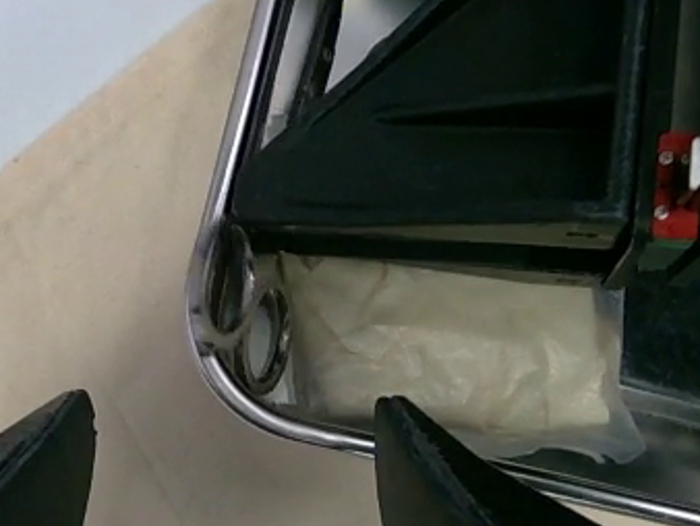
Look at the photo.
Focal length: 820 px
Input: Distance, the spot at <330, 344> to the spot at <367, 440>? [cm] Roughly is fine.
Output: About 3 cm.
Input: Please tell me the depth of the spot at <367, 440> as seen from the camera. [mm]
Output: Looks like 176 mm.
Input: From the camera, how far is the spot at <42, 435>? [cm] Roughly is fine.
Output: About 11 cm.
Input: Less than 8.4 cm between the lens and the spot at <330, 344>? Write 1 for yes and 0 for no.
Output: 0
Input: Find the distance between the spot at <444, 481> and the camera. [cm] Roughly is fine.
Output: About 10 cm.
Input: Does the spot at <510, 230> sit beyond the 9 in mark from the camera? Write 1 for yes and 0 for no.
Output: 0
